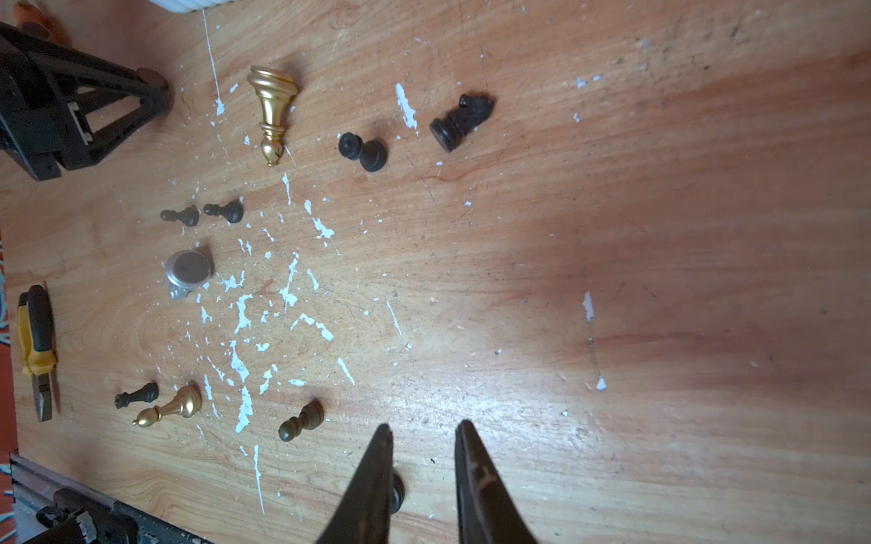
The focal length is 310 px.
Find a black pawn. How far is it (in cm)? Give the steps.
Position in the image: (370, 152)
Opposite edges: (339, 146), (385, 159)
Size in the image = sqrt((385 - 339)^2 + (159 - 146)^2) = 48 px
Real size: about 2.8 cm
Distance from the camera = focal length * real size / size in the image = 310 * 2.8 / 48 = 18.1 cm
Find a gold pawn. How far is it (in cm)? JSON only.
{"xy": [186, 403], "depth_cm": 26.2}
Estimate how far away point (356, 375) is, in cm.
19.9
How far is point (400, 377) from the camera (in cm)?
18.5
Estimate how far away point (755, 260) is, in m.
0.118
